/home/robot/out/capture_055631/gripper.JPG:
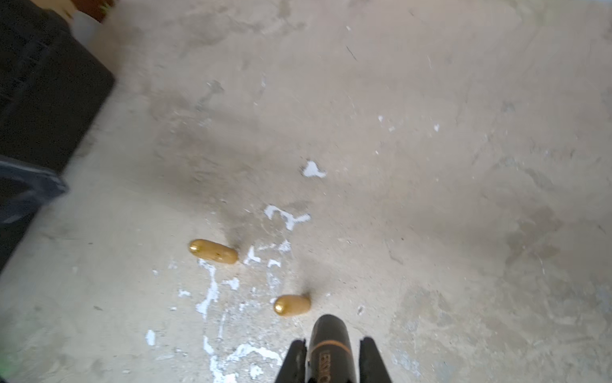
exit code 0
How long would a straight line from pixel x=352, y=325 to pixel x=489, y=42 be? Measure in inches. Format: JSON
{"estimate_in": 15.2}
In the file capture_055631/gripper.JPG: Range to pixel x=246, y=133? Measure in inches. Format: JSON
{"estimate_in": 16.0}
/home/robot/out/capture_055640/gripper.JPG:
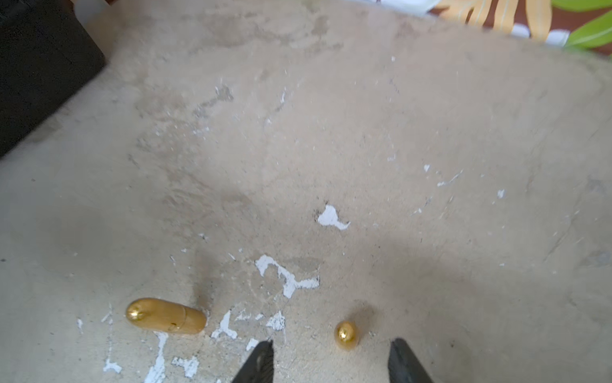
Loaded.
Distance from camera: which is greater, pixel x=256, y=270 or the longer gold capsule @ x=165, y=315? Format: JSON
{"estimate": "pixel x=256, y=270"}
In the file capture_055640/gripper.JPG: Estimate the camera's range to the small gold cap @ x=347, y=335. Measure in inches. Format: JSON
{"estimate_in": 7.0}
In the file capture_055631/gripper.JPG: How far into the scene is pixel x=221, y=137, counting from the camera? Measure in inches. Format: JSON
{"estimate_in": 16.4}
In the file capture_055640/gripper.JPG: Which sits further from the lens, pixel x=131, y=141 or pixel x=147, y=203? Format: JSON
{"estimate": "pixel x=131, y=141"}
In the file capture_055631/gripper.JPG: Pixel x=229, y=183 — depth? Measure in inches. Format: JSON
{"estimate_in": 15.2}
